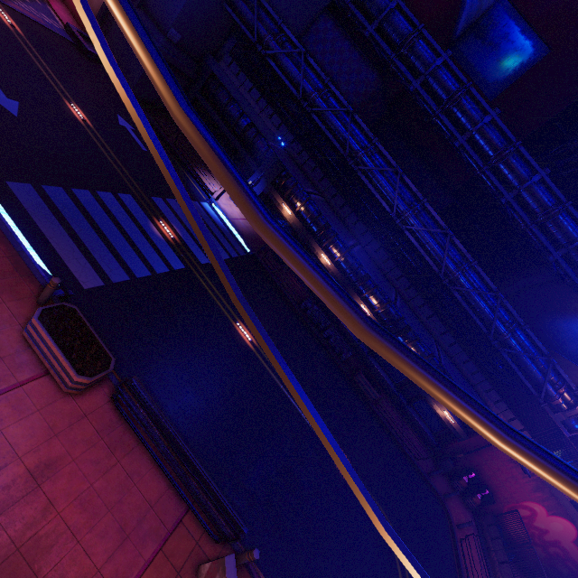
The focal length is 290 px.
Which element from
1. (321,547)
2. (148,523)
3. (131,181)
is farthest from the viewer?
(131,181)

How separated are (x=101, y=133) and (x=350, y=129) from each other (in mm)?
15115

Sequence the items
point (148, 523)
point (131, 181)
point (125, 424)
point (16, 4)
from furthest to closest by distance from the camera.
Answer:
point (16, 4) > point (131, 181) > point (125, 424) > point (148, 523)

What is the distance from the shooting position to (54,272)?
9.08 m

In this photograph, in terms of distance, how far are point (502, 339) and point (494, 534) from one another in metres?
14.4

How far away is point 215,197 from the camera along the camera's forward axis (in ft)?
69.6

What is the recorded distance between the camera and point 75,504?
619 cm

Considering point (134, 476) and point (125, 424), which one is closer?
point (134, 476)

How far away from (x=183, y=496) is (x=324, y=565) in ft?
20.2

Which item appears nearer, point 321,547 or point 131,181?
point 321,547

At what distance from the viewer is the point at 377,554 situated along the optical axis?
40.2 ft

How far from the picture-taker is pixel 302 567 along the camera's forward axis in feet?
30.8

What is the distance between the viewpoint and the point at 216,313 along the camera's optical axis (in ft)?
45.0

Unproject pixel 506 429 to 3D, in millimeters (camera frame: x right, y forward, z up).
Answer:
(601, 799, -388)

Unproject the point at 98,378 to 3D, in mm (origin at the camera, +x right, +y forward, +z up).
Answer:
(-4931, 7496, -2331)

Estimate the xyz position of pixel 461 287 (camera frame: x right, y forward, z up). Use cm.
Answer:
(1110, 1855, 9)

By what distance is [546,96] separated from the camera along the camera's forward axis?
82.6 feet

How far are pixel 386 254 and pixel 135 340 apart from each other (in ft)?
57.1

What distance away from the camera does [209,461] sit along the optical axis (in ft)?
30.1

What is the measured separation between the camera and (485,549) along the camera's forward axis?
19609 millimetres

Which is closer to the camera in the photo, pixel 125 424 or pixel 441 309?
pixel 125 424

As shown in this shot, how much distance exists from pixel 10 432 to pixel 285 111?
79.5ft

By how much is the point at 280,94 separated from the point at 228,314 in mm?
17322
